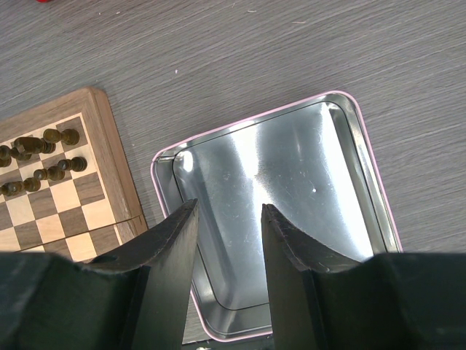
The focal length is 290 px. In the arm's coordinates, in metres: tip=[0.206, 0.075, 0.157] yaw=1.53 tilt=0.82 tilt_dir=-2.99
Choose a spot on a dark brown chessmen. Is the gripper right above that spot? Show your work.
Dark brown chessmen: pixel (68, 136)
Spot straight below the gripper: (260, 182)
Offset right in the image ≈ -0.193 m
Offset up in the image ≈ 0.046 m
Image right, in the arm's axes = (cos(yaw), sin(yaw)) = (cos(1.53), sin(1.53)) = (0.041, 0.999)
Image up, in the arm's axes = (-sin(yaw), cos(yaw)) = (-0.999, 0.041)
Move = offset right × image right + offset up × image up = -0.193 × (0.041, 0.999) + 0.046 × (-0.999, 0.041) = (-0.054, -0.191) m
Goal = tip + move = (0.206, 0.075) + (-0.054, -0.191) = (0.152, -0.116) m
Length of the move = √((-0.054)² + (-0.191)²) = 0.198 m
Lined up (within 0.02 m)? 0.198 ≥ 0.02, so no
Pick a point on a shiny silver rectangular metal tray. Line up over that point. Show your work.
Shiny silver rectangular metal tray: pixel (300, 157)
Spot straight below the gripper: (260, 182)
Offset right in the image ≈ 0.038 m
Offset up in the image ≈ 0.026 m
Image right, in the arm's axes = (cos(yaw), sin(yaw)) = (cos(1.53), sin(1.53)) = (0.041, 0.999)
Image up, in the arm's axes = (-sin(yaw), cos(yaw)) = (-0.999, 0.041)
Move = offset right × image right + offset up × image up = 0.038 × (0.041, 0.999) + 0.026 × (-0.999, 0.041) = (-0.024, 0.039) m
Goal = tip + move = (0.206, 0.075) + (-0.024, 0.039) = (0.182, 0.114) m
Length of the move = √((-0.024)² + 0.039²) = 0.046 m
Lined up before moving (within 0.02 m)? 0.046 ≥ 0.02, so no
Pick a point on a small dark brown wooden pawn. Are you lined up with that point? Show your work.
Small dark brown wooden pawn: pixel (26, 145)
Spot straight below the gripper: (260, 182)
Offset right in the image ≈ -0.223 m
Offset up in the image ≈ 0.037 m
Image right, in the arm's axes = (cos(yaw), sin(yaw)) = (cos(1.53), sin(1.53)) = (0.041, 0.999)
Image up, in the arm's axes = (-sin(yaw), cos(yaw)) = (-0.999, 0.041)
Move = offset right × image right + offset up × image up = -0.223 × (0.041, 0.999) + 0.037 × (-0.999, 0.041) = (-0.046, -0.221) m
Goal = tip + move = (0.206, 0.075) + (-0.046, -0.221) = (0.160, -0.146) m
Length of the move = √((-0.046)² + (-0.221)²) = 0.226 m
Lined up (within 0.02 m)? 0.226 ≥ 0.02, so no
